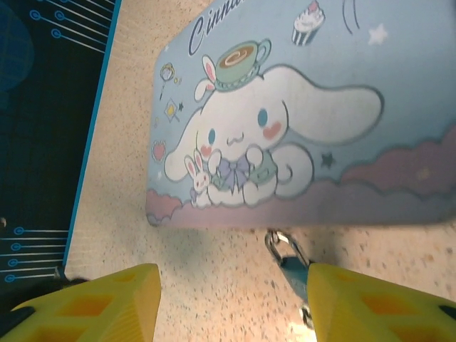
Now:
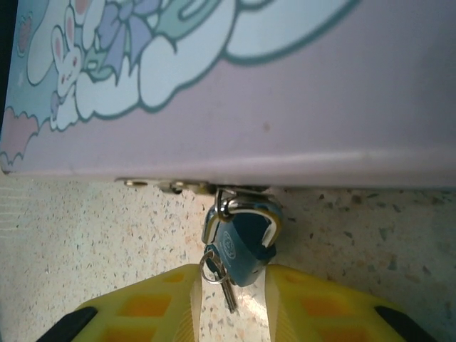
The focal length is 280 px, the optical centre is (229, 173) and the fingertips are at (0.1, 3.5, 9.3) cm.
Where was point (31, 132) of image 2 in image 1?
[176, 206]
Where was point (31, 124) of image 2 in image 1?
[175, 201]
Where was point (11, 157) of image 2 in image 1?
[159, 217]
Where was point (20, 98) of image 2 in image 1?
[161, 186]
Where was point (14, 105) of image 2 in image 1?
[156, 189]
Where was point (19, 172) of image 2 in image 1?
[168, 226]
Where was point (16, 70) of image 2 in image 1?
[154, 170]
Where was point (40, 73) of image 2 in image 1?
[178, 176]
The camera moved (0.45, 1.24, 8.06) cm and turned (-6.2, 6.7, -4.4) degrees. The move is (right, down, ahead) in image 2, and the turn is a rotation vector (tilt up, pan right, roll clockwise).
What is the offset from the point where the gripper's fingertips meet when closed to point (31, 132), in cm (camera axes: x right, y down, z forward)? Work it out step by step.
In image 1: (176, 206)
Lens distortion: small
Without the rotation = (176, 206) rotated by (6.2, -6.7, 4.4) degrees = (140, 171)
Disparity in x = 140 − 31 = 109 px
Pixels from centre = 140 − 229 = -89 px
Depth = (focal length × move right − pixels from centre × move ahead) / disparity = (280 × 0.45 − (-89) × 8.06) / 109 = (126 − (-717.34)) / 109 = 843.34 / 109 = 7.7 cm
Right of the camera = (x − centre x) × depth / focal length = (31 − 229) × 7.7 / 280 = -5.4 cm
Down from the camera = (y − centre y) × depth / focal length = (132 − 173) × 7.7 / 280 = -1.1 cm
Offset = (right, down, depth) − fingertips = (-5.4, -1.1, 7.7) − (0.1, 3.5, 9.3) = (-5.5, -4.6, -1.6) cm
If I closed now, would that point be between the fingertips? no
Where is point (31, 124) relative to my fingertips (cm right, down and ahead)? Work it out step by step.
In image 1: (175, 201)
Lens distortion: small
Without the rotation = (175, 201) rotated by (6.2, -6.7, 4.4) degrees = (140, 165)
Disparity in x = 140 − 31 = 109 px
Pixels from centre = 140 − 229 = -89 px
Depth = (focal length × move right − pixels from centre × move ahead) / disparity = (280 × 0.45 − (-89) × 8.06) / 109 = (126 − (-717.34)) / 109 = 843.34 / 109 = 7.7 cm
Right of the camera = (x − centre x) × depth / focal length = (31 − 229) × 7.7 / 280 = -5.4 cm
Down from the camera = (y − centre y) × depth / focal length = (124 − 173) × 7.7 / 280 = -1.3 cm
Offset = (right, down, depth) − fingertips = (-5.4, -1.3, 7.7) − (0.1, 3.5, 9.3) = (-5.5, -4.8, -1.6) cm
If I closed now, would that point be between the fingertips? no
